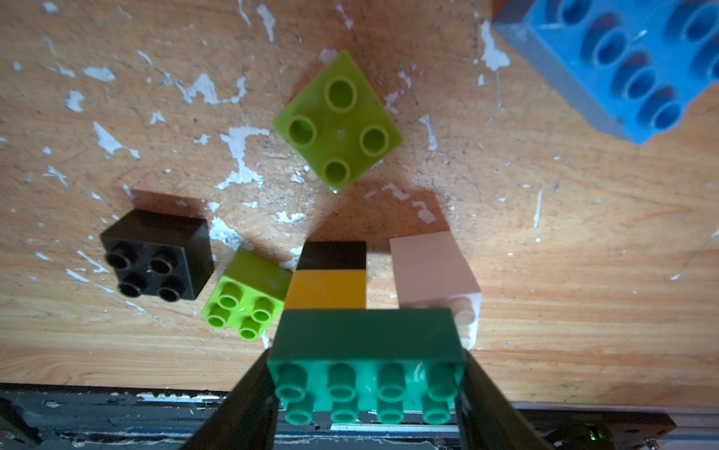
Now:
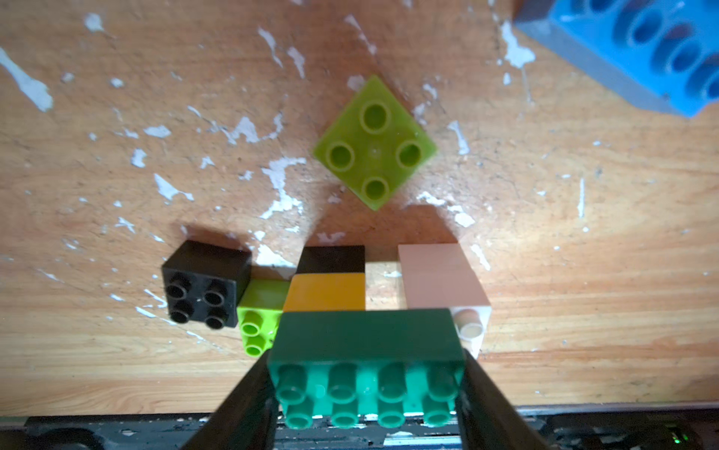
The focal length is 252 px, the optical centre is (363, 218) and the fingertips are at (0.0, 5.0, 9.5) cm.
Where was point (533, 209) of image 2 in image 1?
[493, 215]
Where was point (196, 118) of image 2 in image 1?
[146, 66]
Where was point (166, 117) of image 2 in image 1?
[110, 59]
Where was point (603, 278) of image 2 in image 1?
[549, 288]
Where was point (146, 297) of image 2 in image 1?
[79, 259]
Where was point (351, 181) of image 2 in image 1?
[312, 160]
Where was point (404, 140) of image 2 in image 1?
[370, 123]
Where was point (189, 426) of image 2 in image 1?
[125, 401]
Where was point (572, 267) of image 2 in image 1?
[523, 274]
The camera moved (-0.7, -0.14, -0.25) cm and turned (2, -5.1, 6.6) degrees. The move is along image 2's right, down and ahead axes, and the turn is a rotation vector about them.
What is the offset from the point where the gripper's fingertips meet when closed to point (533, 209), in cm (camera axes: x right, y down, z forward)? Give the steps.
Same point in image 1: (493, 215)
Lens distortion: small
With the camera's turn undone = (493, 215) rotated by (-2, 5.1, -6.6) degrees = (522, 207)
Disparity in x = 522 - 533 = -11 px
Pixels from centre = 522 - 363 = 159 px
Depth = (focal length · move right - pixels from centre · move ahead) / disparity = (252 · (-0.7) - 159 · (-0.25)) / (-11) = (-176.4 - (-39.75)) / (-11) = -136.65 / (-11) = 12.4 cm
Right of the camera = (x - centre x) · depth / focal length = (533 - 363) · 12.4 / 252 = 8.4 cm
Down from the camera = (y - centre y) · depth / focal length = (209 - 218) · 12.4 / 252 = -0.4 cm
From the fingertips = (right, down, depth) - fingertips = (8.4, -0.4, 12.4) - (0.0, 5.0, 9.5) = (8.4, -5.4, 2.9) cm
If I closed now, would that point be between the fingertips? no
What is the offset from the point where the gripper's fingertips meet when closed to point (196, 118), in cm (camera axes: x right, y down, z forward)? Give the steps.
Same point in image 1: (146, 66)
Lens distortion: small
With the camera's turn undone = (146, 66) rotated by (-2, 5.1, -6.6) degrees = (172, 110)
Disparity in x = 172 - 196 = -24 px
Pixels from centre = 172 - 363 = -191 px
Depth = (focal length · move right - pixels from centre · move ahead) / disparity = (252 · (-0.7) - (-191) · (-0.25)) / (-24) = (-176.4 - 47.75) / (-24) = -224.15 / (-24) = 9.3 cm
Right of the camera ≈ -6.2 cm
Down from the camera ≈ -3.5 cm
From the fingertips = (right, down, depth) - fingertips = (-6.2, -3.5, 9.3) - (0.0, 5.0, 9.5) = (-6.2, -8.5, -0.2) cm
If I closed now, would that point be between the fingertips? no
